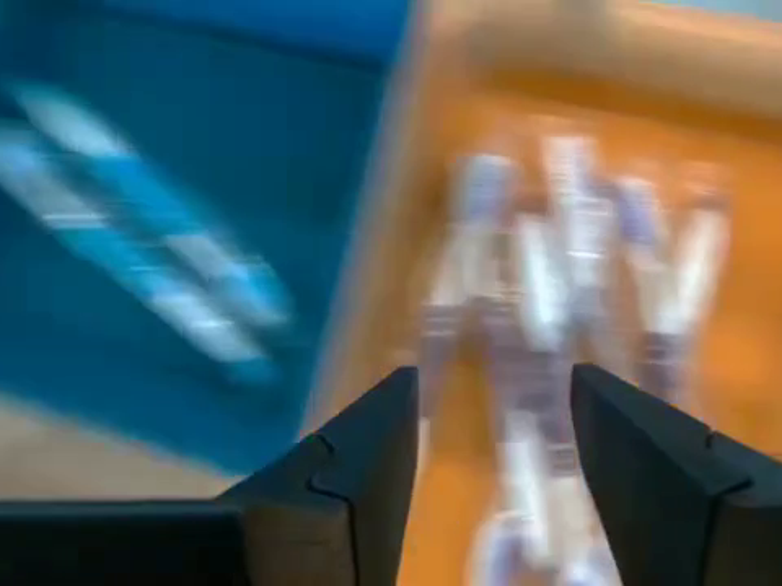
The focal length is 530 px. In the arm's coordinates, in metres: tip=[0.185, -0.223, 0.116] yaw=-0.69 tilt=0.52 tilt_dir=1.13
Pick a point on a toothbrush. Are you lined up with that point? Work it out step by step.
Toothbrush: pixel (4, 145)
Where the gripper would land: (516, 376)
Error right in the image ~ -0.245 m
Error up in the image ~ 0.109 m
Image right, in the arm's axes = (cos(yaw), sin(yaw)) = (cos(-0.69), sin(-0.69)) = (0.771, -0.637)
Image up, in the arm's axes = (-sin(yaw), cos(yaw)) = (0.637, 0.771)
Move = error right * image right + error up * image up = -0.245 * (0.771, -0.637) + 0.109 * (0.637, 0.771) = (-0.119, 0.240) m
Goal = tip + move = (0.185, -0.223) + (-0.119, 0.240) = (0.066, 0.017) m
Distance to move = sqrt((-0.119)**2 + 0.240**2) = 0.268 m
Lined up (within 0.02 m)? 0.268 >= 0.02, so no
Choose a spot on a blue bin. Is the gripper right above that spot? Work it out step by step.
Blue bin: pixel (238, 83)
Where the gripper would land: (516, 376)
Error right in the image ~ -0.133 m
Error up in the image ~ 0.141 m
Image right, in the arm's axes = (cos(yaw), sin(yaw)) = (cos(-0.69), sin(-0.69)) = (0.771, -0.637)
Image up, in the arm's axes = (-sin(yaw), cos(yaw)) = (0.637, 0.771)
Move = error right * image right + error up * image up = -0.133 * (0.771, -0.637) + 0.141 * (0.637, 0.771) = (-0.013, 0.193) m
Goal = tip + move = (0.185, -0.223) + (-0.013, 0.193) = (0.172, -0.030) m
Distance to move = sqrt((-0.013)**2 + 0.193**2) = 0.193 m
Lined up (within 0.02 m)? 0.193 >= 0.02, so no
